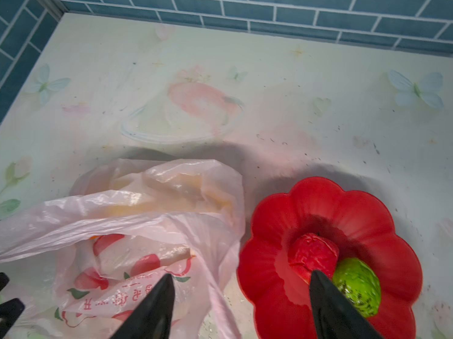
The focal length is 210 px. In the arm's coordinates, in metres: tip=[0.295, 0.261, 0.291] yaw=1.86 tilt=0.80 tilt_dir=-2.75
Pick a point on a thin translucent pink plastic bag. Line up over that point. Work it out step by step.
Thin translucent pink plastic bag: pixel (152, 218)
Where the gripper would land: (254, 252)
Error right in the image ≈ -0.115 m
Error up in the image ≈ 0.041 m
Image right, in the arm's axes = (cos(yaw), sin(yaw)) = (cos(1.86), sin(1.86)) = (-0.285, 0.958)
Image up, in the arm's axes = (-sin(yaw), cos(yaw)) = (-0.958, -0.285)
Move = error right * image right + error up * image up = -0.115 * (-0.285, 0.958) + 0.041 * (-0.958, -0.285) = (-0.007, -0.122) m
New position = tip + move = (0.295, 0.261) + (-0.007, -0.122) = (0.288, 0.139) m
Distance to move = sqrt((-0.007)^2 + (-0.122)^2) = 0.122 m
Already lined up (within 0.02 m)? 0.122 >= 0.02, so no
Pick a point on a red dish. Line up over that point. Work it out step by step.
Red dish: pixel (347, 216)
Where the gripper would land: (254, 252)
Error right in the image ≈ 0.156 m
Error up in the image ≈ 0.052 m
Image right, in the arm's axes = (cos(yaw), sin(yaw)) = (cos(1.86), sin(1.86)) = (-0.285, 0.958)
Image up, in the arm's axes = (-sin(yaw), cos(yaw)) = (-0.958, -0.285)
Move = error right * image right + error up * image up = 0.156 * (-0.285, 0.958) + 0.052 * (-0.958, -0.285) = (-0.094, 0.135) m
New position = tip + move = (0.295, 0.261) + (-0.094, 0.135) = (0.201, 0.396) m
Distance to move = sqrt((-0.094)^2 + 0.135^2) = 0.165 m
Already lined up (within 0.02 m)? 0.165 >= 0.02, so no
